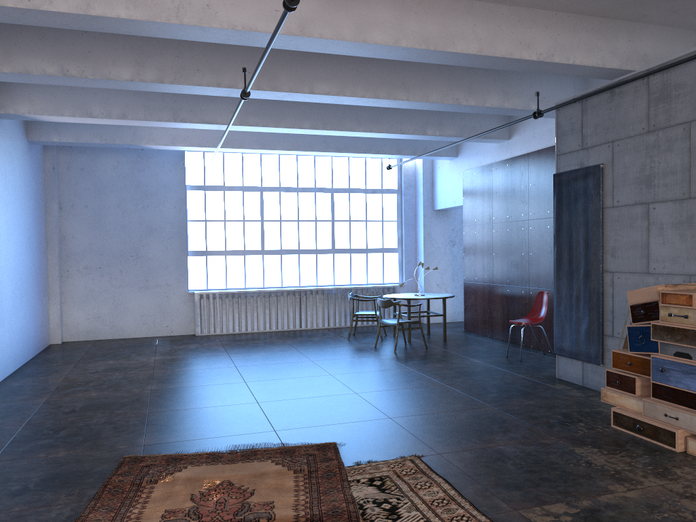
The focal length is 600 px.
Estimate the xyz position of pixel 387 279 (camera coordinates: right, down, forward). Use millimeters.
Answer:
(302, 124, 13519)

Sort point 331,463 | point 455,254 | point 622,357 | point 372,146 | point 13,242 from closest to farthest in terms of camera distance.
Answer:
point 331,463 < point 622,357 < point 13,242 < point 372,146 < point 455,254

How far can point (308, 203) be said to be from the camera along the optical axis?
12.9 metres

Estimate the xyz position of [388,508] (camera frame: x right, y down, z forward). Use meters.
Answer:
(0.09, 1.43, 3.68)

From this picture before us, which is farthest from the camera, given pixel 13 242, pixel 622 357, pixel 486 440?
pixel 13 242

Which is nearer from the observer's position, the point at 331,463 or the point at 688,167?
the point at 331,463

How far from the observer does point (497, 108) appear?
7958 millimetres

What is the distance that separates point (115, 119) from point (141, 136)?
1983mm

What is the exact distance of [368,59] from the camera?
7318 millimetres

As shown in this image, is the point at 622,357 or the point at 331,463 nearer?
the point at 331,463

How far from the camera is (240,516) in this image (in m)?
3.57

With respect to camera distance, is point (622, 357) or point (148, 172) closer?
point (622, 357)

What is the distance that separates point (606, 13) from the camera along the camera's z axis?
609cm

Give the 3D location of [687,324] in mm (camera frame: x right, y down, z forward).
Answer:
(2405, 386, 4611)

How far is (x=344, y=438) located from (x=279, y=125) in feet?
17.7

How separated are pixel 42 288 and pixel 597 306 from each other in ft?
29.8

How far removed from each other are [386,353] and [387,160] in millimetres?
5541

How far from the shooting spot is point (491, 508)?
3.70 m

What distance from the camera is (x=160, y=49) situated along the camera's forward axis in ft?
21.5

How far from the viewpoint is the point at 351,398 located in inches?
258

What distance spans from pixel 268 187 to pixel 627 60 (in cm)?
795

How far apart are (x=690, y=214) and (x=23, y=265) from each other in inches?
355

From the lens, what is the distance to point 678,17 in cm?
623
